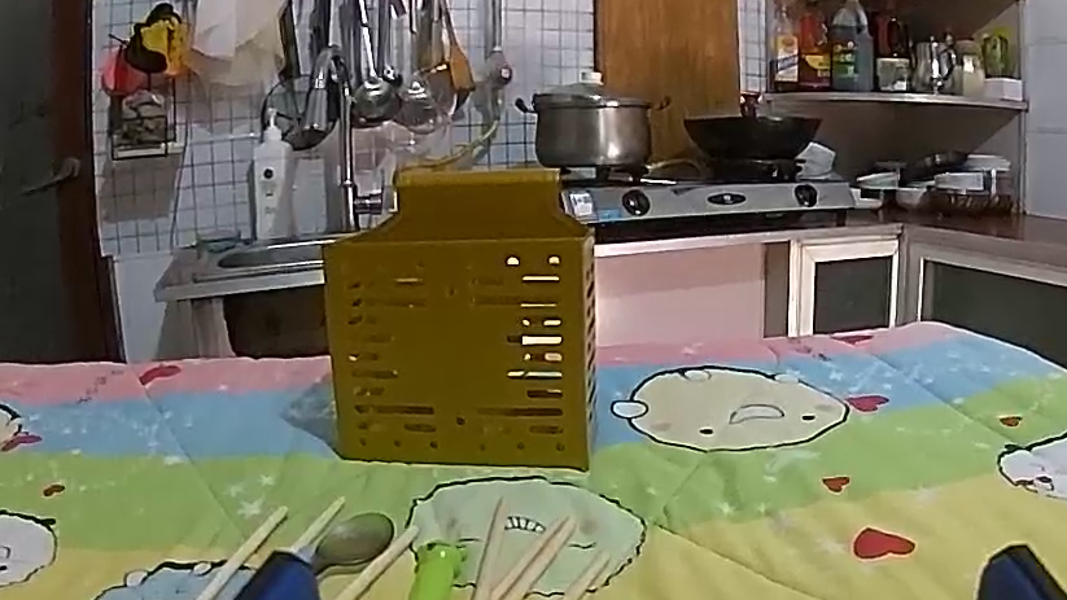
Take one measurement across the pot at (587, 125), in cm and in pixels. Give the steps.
Physical size ≈ 23.3 cm
Opposite edges: (535, 118), (649, 122)
Apparent size = √((649 - 535)² + (122 - 118)²) = 114 px
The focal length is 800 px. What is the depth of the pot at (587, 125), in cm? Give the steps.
Distance from the camera = focal length × physical size / apparent size = 800 × 23.3 / 114 = 163.5 cm
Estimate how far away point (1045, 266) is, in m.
1.426
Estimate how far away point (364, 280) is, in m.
0.431
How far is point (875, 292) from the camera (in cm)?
176.5
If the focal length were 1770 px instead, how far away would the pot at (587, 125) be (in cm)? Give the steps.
Distance from the camera = focal length × physical size / apparent size = 1770 × 23.3 / 114 = 361.8 cm
